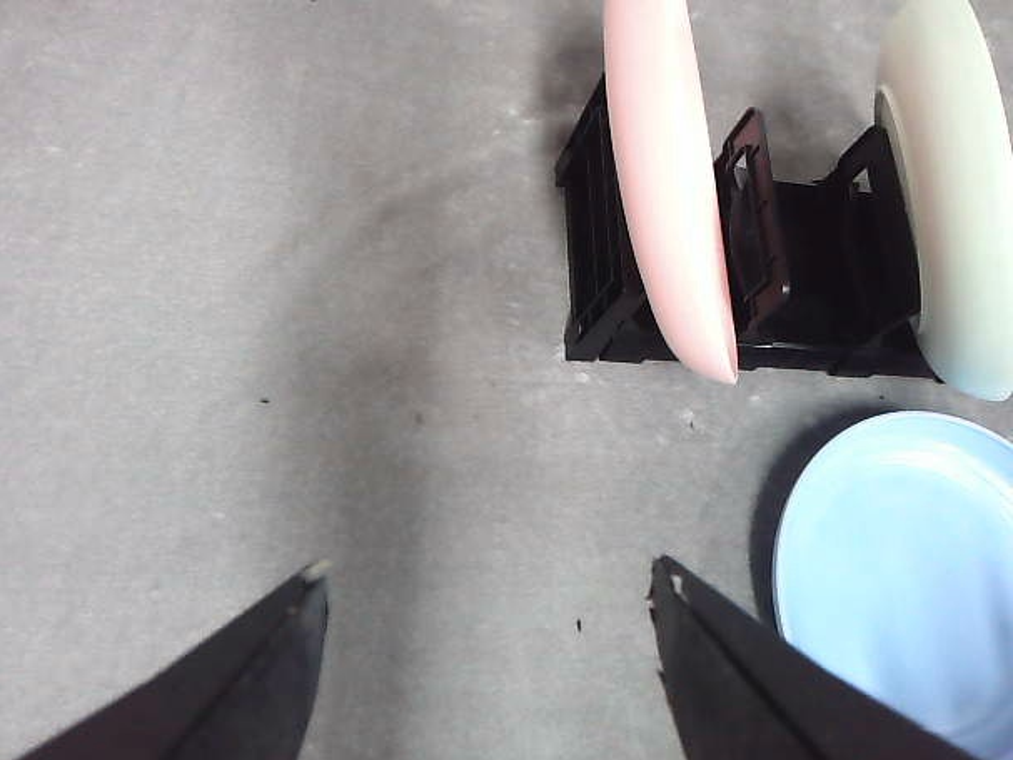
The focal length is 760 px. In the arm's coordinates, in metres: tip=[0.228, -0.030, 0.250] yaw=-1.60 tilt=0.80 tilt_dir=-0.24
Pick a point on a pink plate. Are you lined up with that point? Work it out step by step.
Pink plate: pixel (671, 182)
Going straight down, the gripper lands at: (387, 682)
Offset right in the picture ~ 0.083 m
Offset up in the picture ~ 0.161 m
Picture right, in the arm's axes = (cos(yaw), sin(yaw)) = (cos(-1.60), sin(-1.60)) = (-0.029, -1.000)
Picture up, in the arm's axes = (-sin(yaw), cos(yaw)) = (1.000, -0.029)
Move = offset right * picture right + offset up * picture up = 0.083 * (-0.029, -1.000) + 0.161 * (1.000, -0.029) = (0.159, -0.088) m
Goal = tip + move = (0.228, -0.030) + (0.159, -0.088) = (0.387, -0.118) m
Distance to move = sqrt(0.159**2 + (-0.088)**2) = 0.182 m
Lined up (within 0.02 m)? 0.182 >= 0.02, so no
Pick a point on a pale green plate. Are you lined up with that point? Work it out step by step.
Pale green plate: pixel (955, 182)
Going straight down, the gripper lands at: (387, 682)
Offset right in the picture ~ 0.202 m
Offset up in the picture ~ 0.176 m
Picture right, in the arm's axes = (cos(yaw), sin(yaw)) = (cos(-1.60), sin(-1.60)) = (-0.029, -1.000)
Picture up, in the arm's axes = (-sin(yaw), cos(yaw)) = (1.000, -0.029)
Move = offset right * picture right + offset up * picture up = 0.202 * (-0.029, -1.000) + 0.176 * (1.000, -0.029) = (0.170, -0.207) m
Goal = tip + move = (0.228, -0.030) + (0.170, -0.207) = (0.398, -0.237) m
Distance to move = sqrt(0.170**2 + (-0.207)**2) = 0.268 m
Lined up (within 0.02 m)? 0.268 >= 0.02, so no
